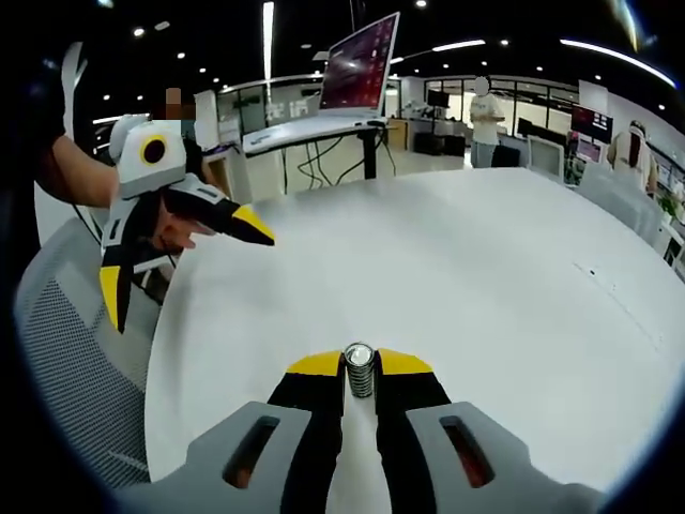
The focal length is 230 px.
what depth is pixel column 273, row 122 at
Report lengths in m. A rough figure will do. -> Pixel column 273, row 122 is at a depth of 4.42 metres.
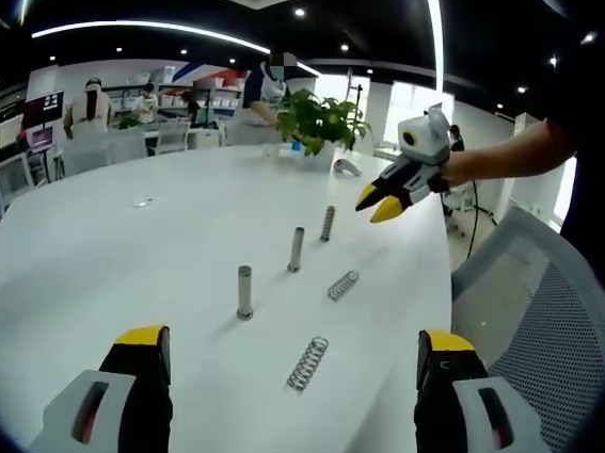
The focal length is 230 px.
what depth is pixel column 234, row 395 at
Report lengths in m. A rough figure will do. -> Pixel column 234, row 395 is at a depth of 0.13 metres.
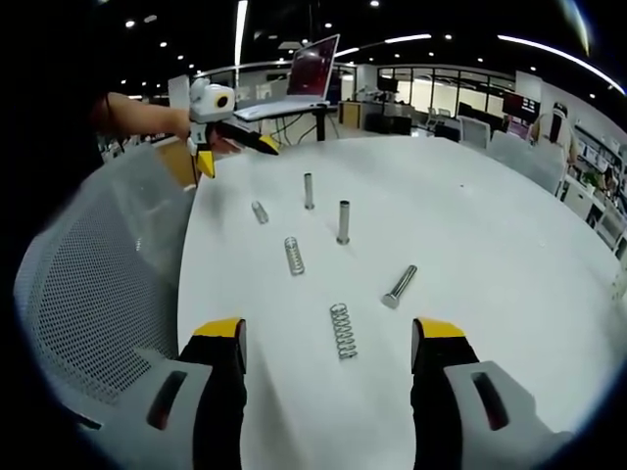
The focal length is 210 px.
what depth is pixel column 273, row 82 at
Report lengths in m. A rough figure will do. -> Pixel column 273, row 82 is at a depth of 4.32 metres.
